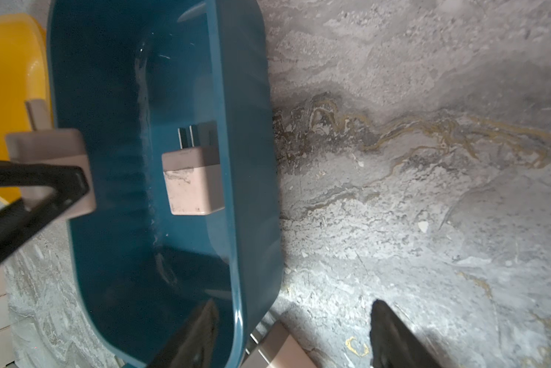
<question>Required end-effector translation to the blue bin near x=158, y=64?</question>
<answer>left 12.0 cm / up 7.2 cm / forward 16.7 cm</answer>
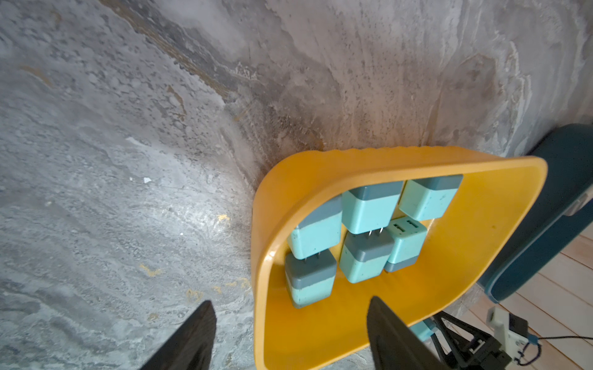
<question>Required end-effector translation to the yellow tray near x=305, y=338?</question>
<answer>right 1.2 cm / down 9.2 cm / forward 3.8 cm</answer>
